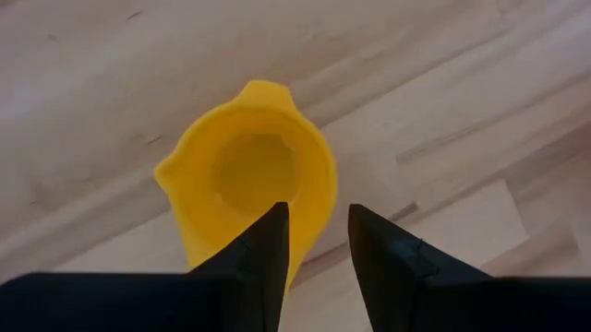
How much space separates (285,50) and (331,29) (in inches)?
0.99

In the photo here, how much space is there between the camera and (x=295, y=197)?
153 mm

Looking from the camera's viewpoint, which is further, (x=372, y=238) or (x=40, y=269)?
(x=40, y=269)

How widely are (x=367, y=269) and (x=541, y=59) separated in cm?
16.0

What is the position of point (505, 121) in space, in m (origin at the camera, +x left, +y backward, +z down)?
(-0.114, -0.162, -0.026)

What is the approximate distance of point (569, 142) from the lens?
16.7 cm

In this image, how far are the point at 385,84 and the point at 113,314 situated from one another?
14.9cm

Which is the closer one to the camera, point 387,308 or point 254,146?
point 387,308

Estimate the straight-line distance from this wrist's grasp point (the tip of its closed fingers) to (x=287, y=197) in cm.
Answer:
4.6

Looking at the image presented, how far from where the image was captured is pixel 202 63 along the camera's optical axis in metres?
0.144

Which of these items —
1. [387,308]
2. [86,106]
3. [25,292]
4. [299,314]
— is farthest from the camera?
[299,314]

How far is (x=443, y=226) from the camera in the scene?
0.167 m

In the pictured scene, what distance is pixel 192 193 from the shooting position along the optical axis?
134 mm

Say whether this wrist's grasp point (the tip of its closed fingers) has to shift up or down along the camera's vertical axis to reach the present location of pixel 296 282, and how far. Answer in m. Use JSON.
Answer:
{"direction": "down", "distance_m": 0.043}

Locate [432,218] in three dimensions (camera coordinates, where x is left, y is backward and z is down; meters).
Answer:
(-0.075, -0.165, 0.027)

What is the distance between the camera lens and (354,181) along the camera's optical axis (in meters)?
0.158

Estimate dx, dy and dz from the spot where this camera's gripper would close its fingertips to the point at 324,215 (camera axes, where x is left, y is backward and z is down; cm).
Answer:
(-0.2, -2.2, 0.1)

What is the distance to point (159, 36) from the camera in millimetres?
140

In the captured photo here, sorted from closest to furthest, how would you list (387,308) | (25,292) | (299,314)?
(25,292) < (387,308) < (299,314)

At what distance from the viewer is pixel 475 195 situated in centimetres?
16.6

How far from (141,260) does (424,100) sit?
0.168 m

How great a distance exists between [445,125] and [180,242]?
0.152 meters

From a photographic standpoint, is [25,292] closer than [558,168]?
Yes

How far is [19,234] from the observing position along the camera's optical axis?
145 mm

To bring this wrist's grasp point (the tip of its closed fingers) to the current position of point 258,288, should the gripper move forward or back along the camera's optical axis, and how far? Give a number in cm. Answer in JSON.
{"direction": "back", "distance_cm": 5.5}

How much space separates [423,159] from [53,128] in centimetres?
18.6

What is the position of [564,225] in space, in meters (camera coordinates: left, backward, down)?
(-0.157, -0.174, 0.033)
